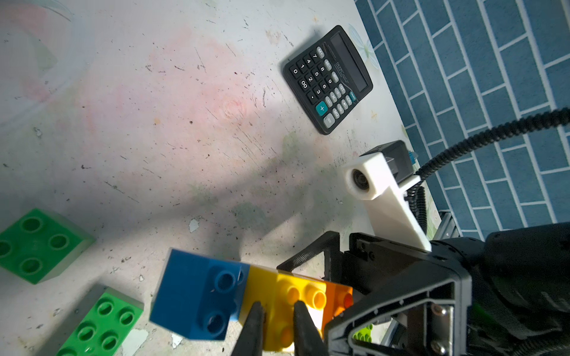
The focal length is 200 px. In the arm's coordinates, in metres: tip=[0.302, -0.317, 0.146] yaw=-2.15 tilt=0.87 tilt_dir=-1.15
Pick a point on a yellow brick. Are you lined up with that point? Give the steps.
Yellow brick: at (278, 295)
Going straight down, the gripper lands at: (278, 304)
Error right in the picture ≈ -0.003 m
Error up in the picture ≈ 0.005 m
Picture right, in the arm's axes = (cos(yaw), sin(yaw)) = (cos(-2.15), sin(-2.15)) = (-0.547, -0.837)
Picture up, in the arm's axes = (-sin(yaw), cos(yaw)) = (0.837, -0.547)
Move = error right × picture right + error up × picture up = -0.003 × (-0.547, -0.837) + 0.005 × (0.837, -0.547) = (0.006, 0.000) m
New position = tip + move = (0.302, -0.317) + (0.006, 0.000) = (0.308, -0.317) m
Distance to move = √(0.006² + 0.000²) = 0.006 m
Lined up (within 0.02 m)? 0.006 < 0.02, so yes
